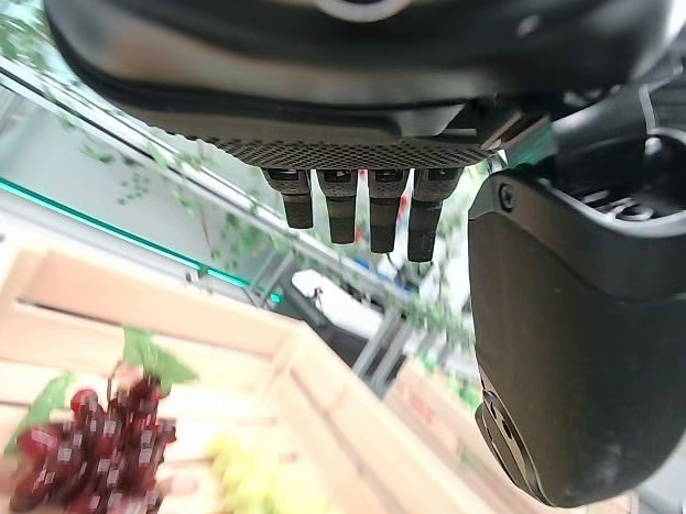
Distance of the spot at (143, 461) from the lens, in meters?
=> ~0.260 m.
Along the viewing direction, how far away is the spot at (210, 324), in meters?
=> ~0.454 m.
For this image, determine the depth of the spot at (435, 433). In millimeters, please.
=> ~667 mm.
